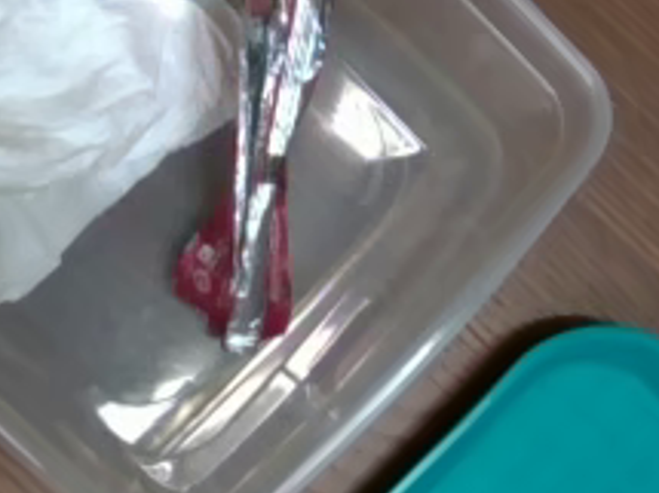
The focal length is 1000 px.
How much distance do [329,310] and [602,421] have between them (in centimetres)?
11.6

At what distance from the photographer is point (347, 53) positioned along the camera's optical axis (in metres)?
0.382

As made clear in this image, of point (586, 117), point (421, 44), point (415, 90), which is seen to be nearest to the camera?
point (586, 117)

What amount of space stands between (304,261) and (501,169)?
79 millimetres

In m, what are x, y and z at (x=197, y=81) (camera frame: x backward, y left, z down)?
(-0.341, 0.045, -0.056)

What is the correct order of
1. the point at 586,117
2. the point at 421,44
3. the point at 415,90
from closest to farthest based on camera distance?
the point at 586,117 → the point at 421,44 → the point at 415,90

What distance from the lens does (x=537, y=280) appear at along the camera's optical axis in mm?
409

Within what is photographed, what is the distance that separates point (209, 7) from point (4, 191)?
0.097 m

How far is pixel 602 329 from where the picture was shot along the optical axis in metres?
0.398

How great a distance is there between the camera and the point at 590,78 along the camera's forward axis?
0.967ft

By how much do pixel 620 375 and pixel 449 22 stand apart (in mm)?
168

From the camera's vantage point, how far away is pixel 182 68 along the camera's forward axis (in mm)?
338

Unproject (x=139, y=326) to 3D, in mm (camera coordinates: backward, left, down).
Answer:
(-361, 70, 29)

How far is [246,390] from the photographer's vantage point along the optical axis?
0.373m

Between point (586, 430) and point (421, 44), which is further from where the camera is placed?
point (586, 430)

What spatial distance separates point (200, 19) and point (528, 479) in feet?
0.702

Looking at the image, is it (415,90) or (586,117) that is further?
(415,90)

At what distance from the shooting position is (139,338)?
0.362 m

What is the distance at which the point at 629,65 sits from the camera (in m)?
0.423

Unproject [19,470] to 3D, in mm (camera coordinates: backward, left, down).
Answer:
(-351, 114, 83)

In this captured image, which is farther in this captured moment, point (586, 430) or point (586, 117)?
point (586, 430)

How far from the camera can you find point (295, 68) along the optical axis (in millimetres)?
307

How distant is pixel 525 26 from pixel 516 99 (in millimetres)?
34
